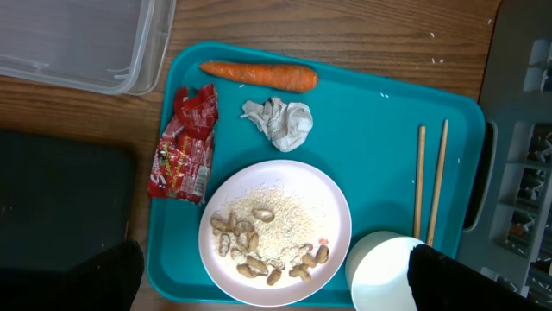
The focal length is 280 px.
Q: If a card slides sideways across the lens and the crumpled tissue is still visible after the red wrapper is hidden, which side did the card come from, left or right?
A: left
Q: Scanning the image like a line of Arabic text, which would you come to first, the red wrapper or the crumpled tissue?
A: the crumpled tissue
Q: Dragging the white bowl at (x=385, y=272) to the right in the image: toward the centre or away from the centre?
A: away from the centre
